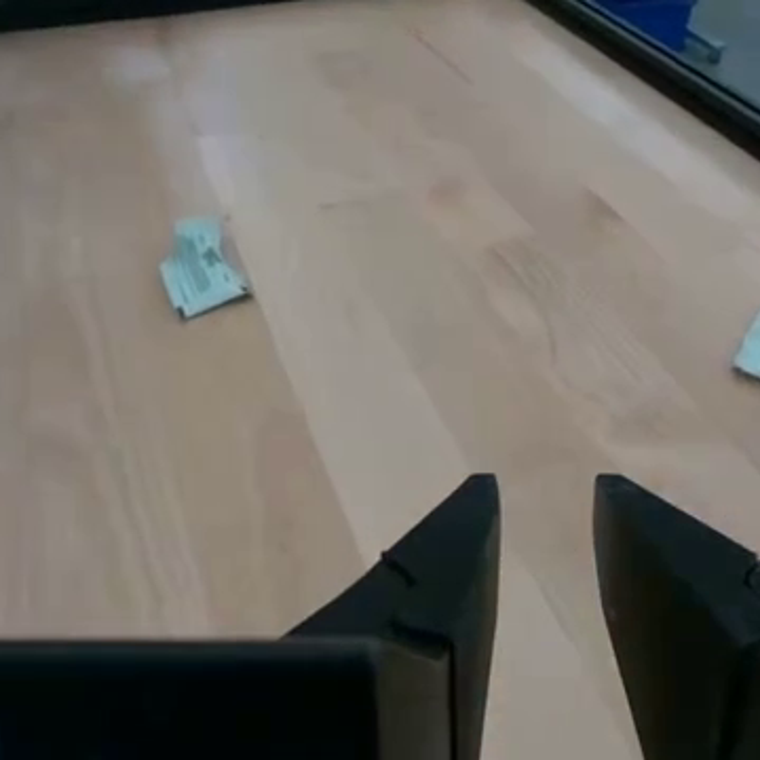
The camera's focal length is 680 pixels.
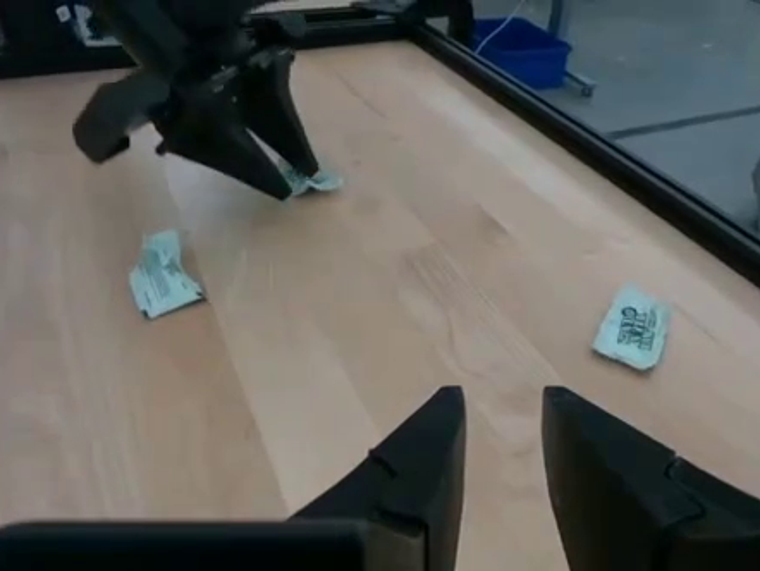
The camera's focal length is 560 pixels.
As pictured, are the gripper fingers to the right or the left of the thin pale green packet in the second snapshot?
left
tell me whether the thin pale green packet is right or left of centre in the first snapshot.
left
